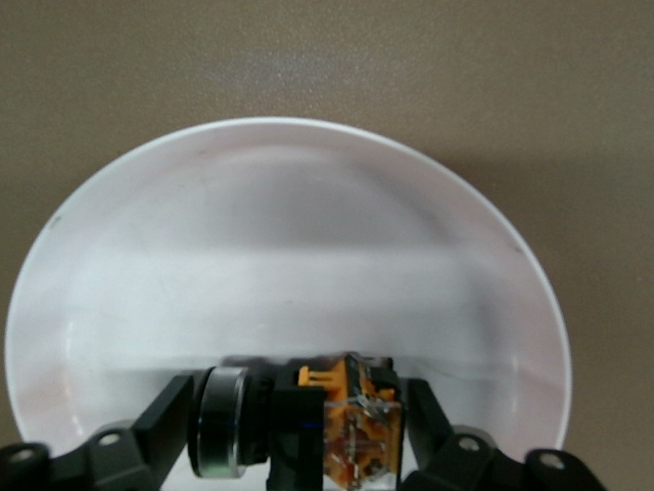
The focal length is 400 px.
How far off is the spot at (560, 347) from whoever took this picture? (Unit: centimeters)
12.2 centimeters.

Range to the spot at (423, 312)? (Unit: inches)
5.5 inches.

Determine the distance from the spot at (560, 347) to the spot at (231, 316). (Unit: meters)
0.109 meters.

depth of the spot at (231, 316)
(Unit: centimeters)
14.3 centimeters.

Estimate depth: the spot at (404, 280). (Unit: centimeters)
13.6 centimeters.

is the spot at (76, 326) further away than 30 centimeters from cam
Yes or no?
No.

